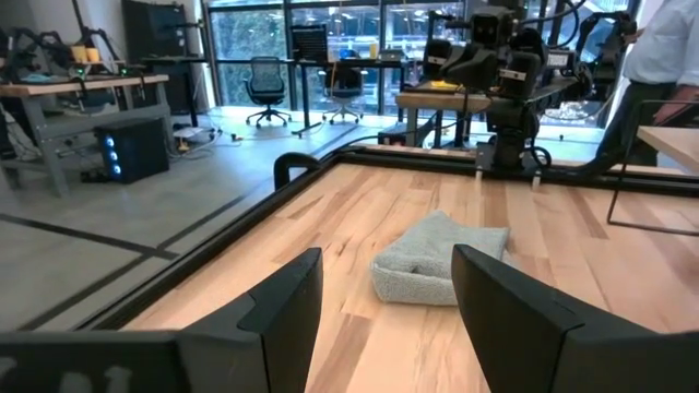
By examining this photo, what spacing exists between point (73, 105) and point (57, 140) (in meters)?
0.378

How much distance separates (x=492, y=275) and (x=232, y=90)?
201.74 inches

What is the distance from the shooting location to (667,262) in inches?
17.17

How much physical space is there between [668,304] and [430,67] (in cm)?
45.7

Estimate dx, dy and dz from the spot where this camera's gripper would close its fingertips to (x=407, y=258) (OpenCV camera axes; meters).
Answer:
(0.049, 0.044, 0.272)

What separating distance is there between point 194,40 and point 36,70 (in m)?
1.725

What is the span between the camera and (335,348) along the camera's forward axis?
0.313 metres

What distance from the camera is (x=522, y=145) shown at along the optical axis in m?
0.683

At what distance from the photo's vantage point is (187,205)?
2363 millimetres

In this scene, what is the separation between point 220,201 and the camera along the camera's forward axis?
242.6 cm

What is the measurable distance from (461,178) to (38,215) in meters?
2.636

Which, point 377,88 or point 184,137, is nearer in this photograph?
point 184,137

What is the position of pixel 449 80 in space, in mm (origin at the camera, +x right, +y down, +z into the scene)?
(141, -175, 516)

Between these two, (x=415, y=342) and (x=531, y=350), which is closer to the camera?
(x=531, y=350)

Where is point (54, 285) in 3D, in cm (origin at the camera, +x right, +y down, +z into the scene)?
(-132.3, 37.9, 154.7)

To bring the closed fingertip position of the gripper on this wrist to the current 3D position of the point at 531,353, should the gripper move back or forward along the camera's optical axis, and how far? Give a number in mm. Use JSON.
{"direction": "back", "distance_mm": 43}

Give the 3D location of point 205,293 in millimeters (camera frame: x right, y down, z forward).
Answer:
(-161, 102, 384)

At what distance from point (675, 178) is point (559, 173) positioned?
20.8 cm

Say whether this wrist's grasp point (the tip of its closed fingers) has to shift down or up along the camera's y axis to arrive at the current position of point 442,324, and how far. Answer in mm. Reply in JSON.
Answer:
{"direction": "down", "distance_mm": 101}

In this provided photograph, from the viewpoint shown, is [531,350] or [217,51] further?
[217,51]

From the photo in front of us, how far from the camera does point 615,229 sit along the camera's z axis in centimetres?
51.5

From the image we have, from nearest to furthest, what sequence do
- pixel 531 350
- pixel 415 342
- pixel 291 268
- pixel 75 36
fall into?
1. pixel 531 350
2. pixel 291 268
3. pixel 415 342
4. pixel 75 36

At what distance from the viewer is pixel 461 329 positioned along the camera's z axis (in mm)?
333

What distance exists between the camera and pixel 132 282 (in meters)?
1.581

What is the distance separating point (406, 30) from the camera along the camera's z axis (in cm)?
396.1

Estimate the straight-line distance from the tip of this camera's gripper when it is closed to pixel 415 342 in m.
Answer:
0.241

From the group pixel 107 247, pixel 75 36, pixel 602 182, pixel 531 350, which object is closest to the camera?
pixel 531 350
